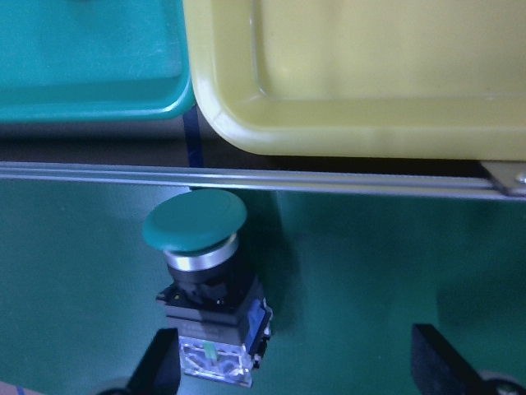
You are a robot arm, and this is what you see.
How far am I from the green-capped button, measured at the fingertips (centimeters)? Number only.

6.3

